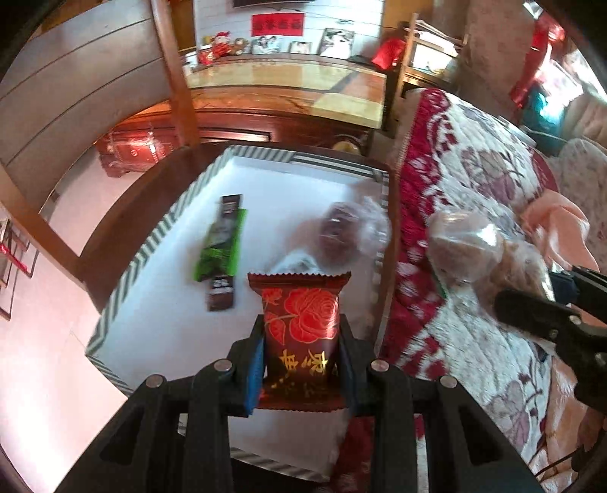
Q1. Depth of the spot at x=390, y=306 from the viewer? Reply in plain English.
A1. Maybe 8.5 inches.

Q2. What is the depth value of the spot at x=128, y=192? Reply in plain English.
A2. About 11.9 inches.

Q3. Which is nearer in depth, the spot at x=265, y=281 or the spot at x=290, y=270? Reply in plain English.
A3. The nearer one is the spot at x=265, y=281.

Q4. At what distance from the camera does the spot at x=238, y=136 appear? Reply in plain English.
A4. The depth is 24.4 inches.

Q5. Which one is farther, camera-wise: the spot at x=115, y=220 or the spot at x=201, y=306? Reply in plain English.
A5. That's the spot at x=115, y=220.

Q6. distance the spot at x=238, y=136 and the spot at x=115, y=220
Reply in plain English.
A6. About 19.0 inches.

